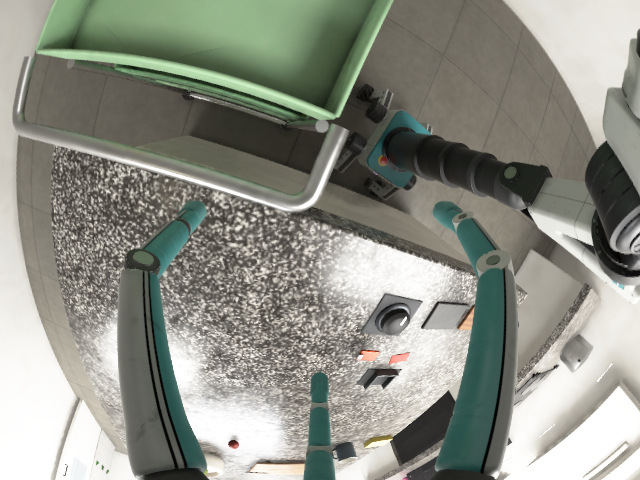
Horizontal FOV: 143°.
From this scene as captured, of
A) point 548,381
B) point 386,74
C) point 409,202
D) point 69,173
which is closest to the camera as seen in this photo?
point 69,173

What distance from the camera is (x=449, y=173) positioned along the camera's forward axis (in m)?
0.650

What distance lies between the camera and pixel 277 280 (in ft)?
1.674

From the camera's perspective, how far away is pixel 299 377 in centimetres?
67.2

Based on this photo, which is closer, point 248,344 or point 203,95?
point 248,344

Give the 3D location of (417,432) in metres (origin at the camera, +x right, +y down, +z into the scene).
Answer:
(1.299, 2.564, 2.575)

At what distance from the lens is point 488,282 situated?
0.231 feet

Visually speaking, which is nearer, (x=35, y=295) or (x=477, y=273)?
(x=477, y=273)

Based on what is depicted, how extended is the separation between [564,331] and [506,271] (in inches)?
92.85

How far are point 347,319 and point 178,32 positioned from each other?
680 millimetres

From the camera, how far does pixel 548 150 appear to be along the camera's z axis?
1.614 m

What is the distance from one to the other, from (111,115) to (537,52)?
10.302ft

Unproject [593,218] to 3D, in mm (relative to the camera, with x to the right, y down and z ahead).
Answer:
(389, -31, 215)

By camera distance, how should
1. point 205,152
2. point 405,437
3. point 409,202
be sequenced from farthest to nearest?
point 405,437 > point 409,202 > point 205,152

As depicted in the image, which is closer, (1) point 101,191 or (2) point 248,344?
(1) point 101,191

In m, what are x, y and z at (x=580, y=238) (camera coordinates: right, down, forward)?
(0.429, -0.002, 0.267)

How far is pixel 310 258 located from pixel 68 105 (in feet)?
5.722

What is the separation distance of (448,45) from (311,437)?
1.866 metres

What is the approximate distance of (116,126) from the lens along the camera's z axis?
101.3 centimetres

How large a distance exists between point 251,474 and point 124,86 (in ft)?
8.112

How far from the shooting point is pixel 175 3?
23.9 cm

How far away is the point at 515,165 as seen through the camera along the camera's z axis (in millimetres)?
422

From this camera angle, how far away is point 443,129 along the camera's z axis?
139.1 centimetres
